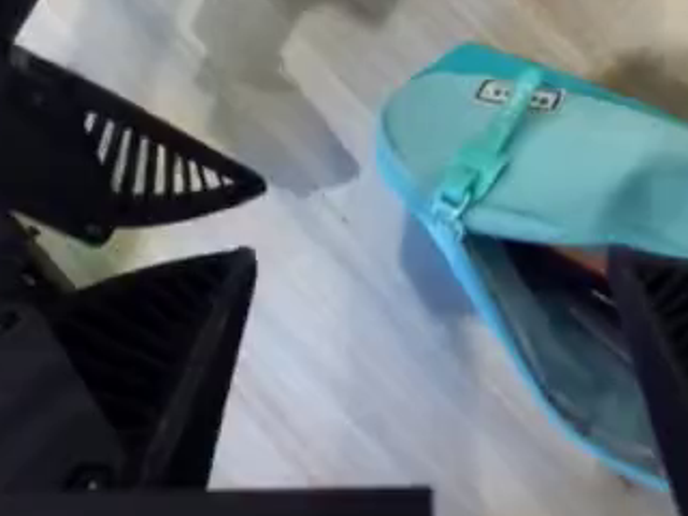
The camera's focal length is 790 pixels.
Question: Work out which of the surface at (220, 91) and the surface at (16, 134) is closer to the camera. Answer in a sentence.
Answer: Between the surface at (220, 91) and the surface at (16, 134), the one more in the foreground is the surface at (16, 134).

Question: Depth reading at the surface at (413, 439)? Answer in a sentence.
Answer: The surface at (413, 439) appears at a camera distance of 40.2 cm.

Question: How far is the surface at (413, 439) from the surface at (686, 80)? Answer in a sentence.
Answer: The surface at (413, 439) and the surface at (686, 80) are 21.6 cm apart.

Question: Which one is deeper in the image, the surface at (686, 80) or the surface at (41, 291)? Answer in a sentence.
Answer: Ranking the surface at (41, 291) and the surface at (686, 80) by depth, the farther comes out as the surface at (41, 291).

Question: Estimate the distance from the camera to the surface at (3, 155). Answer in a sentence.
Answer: From the look of it, the surface at (3, 155) is 24.5 cm from the camera.

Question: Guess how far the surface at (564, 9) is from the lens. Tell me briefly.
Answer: The depth of the surface at (564, 9) is 33.2 cm.

